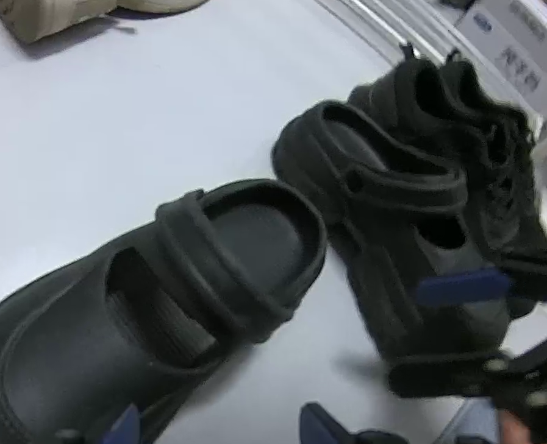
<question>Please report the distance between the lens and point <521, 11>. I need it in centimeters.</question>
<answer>68.6 centimeters</answer>
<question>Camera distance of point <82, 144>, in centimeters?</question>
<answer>32.4 centimeters</answer>
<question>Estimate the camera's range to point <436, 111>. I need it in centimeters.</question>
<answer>46.2 centimeters</answer>
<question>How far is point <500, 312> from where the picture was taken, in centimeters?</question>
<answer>31.9 centimeters</answer>
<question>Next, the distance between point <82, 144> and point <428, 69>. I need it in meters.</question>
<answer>0.332 meters</answer>
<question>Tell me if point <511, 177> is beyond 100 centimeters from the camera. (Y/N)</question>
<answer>N</answer>
